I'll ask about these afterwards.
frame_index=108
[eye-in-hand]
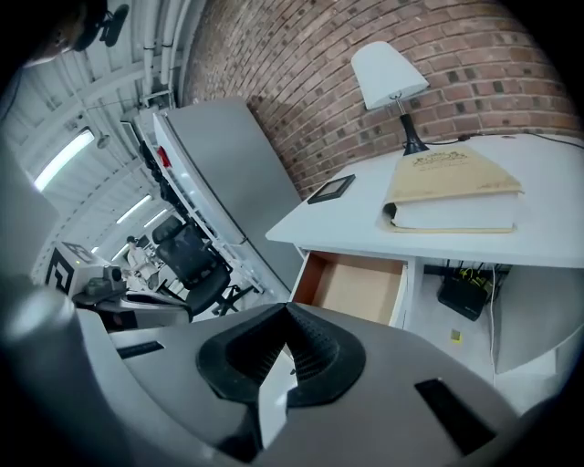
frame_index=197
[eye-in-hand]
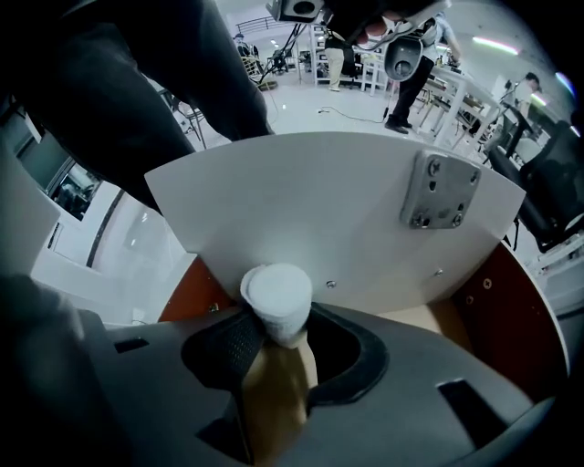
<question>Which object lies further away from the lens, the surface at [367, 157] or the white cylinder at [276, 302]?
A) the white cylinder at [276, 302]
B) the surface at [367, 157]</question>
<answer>A</answer>
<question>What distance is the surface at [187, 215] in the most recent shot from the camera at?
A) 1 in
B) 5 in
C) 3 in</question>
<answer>C</answer>
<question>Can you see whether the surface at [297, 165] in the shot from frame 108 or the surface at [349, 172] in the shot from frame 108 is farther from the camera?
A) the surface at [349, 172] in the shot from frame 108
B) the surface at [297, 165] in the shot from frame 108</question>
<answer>B</answer>
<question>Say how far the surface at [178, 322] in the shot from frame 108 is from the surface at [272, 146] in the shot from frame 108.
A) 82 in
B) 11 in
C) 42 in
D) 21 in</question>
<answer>C</answer>
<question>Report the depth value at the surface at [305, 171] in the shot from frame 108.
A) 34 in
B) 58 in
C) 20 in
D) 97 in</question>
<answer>A</answer>
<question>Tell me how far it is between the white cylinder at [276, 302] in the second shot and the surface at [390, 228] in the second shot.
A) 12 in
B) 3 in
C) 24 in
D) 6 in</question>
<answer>B</answer>
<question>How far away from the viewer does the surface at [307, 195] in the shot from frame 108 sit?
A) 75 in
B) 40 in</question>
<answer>B</answer>
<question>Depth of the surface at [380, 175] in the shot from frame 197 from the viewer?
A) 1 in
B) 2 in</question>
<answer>B</answer>
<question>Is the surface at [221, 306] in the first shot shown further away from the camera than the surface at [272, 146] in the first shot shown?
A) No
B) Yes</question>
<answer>B</answer>
